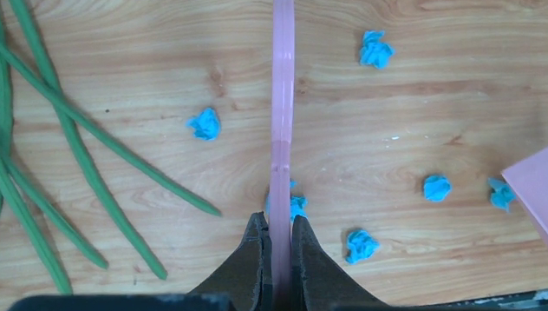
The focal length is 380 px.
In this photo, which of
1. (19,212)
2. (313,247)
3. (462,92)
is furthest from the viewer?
(462,92)

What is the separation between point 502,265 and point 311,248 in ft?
1.530

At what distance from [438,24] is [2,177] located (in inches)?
18.92

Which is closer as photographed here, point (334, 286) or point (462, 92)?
point (334, 286)

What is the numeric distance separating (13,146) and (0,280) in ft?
0.471

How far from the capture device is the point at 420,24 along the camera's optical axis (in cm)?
42.4

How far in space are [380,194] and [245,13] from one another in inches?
9.82

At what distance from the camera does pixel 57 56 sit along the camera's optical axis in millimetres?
388

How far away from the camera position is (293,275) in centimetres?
8.5

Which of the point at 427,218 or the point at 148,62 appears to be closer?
the point at 148,62

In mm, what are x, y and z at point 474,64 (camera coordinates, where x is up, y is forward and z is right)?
(106, 434, 235)

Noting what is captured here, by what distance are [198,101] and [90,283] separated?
0.758ft

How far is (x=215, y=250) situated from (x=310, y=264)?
344mm

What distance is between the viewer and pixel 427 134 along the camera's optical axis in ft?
1.425

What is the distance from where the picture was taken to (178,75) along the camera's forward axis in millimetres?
401

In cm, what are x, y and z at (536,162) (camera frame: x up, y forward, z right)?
(-0.7, 35.1, 25.4)

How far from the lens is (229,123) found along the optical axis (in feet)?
1.346

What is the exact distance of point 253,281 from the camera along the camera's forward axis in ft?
0.269

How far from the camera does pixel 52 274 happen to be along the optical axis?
39.1 centimetres

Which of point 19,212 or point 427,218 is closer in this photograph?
point 19,212

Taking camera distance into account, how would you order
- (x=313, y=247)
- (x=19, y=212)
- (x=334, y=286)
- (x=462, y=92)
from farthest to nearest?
(x=462, y=92)
(x=19, y=212)
(x=313, y=247)
(x=334, y=286)

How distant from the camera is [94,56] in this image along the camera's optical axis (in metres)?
0.391

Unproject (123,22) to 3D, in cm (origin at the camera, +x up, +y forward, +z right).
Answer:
(13.4, 39.2, -15.2)
